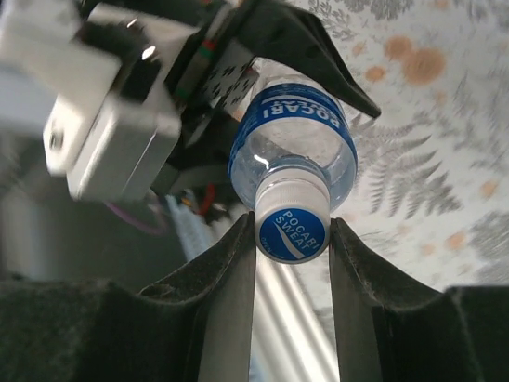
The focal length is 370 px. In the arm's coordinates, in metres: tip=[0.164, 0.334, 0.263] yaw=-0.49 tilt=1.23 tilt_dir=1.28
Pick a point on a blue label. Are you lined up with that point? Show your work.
Blue label: pixel (292, 233)
Going straight down, the gripper lands at: (294, 223)
Offset right in the picture ≈ 0.007 m
Offset up in the picture ≈ -0.007 m
Picture right, in the arm's axes = (cos(yaw), sin(yaw)) = (cos(-0.49), sin(-0.49)) = (0.882, -0.471)
Picture up, in the arm's axes = (-sin(yaw), cos(yaw)) = (0.471, 0.882)
Move = offset right × picture right + offset up × picture up = 0.007 × (0.882, -0.471) + (-0.007) × (0.471, 0.882) = (0.003, -0.009) m
Goal = tip + move = (0.164, 0.334) + (0.003, -0.009) = (0.167, 0.325) m
Length of the move = √(0.003² + (-0.009)²) = 0.009 m
Lined up (within 0.02 m)? 0.009 < 0.02, so yes
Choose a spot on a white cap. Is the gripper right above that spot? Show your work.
White cap: pixel (292, 210)
Going straight down, the gripper lands at: (294, 223)
Offset right in the picture ≈ 0.009 m
Offset up in the picture ≈ 0.000 m
Picture right, in the arm's axes = (cos(yaw), sin(yaw)) = (cos(-0.49), sin(-0.49)) = (0.882, -0.471)
Picture up, in the arm's axes = (-sin(yaw), cos(yaw)) = (0.471, 0.882)
Move = offset right × picture right + offset up × picture up = 0.009 × (0.882, -0.471) + 0.000 × (0.471, 0.882) = (0.008, -0.004) m
Goal = tip + move = (0.164, 0.334) + (0.008, -0.004) = (0.172, 0.330) m
Length of the move = √(0.008² + (-0.004)²) = 0.009 m
Lined up (within 0.02 m)? 0.009 < 0.02, so yes
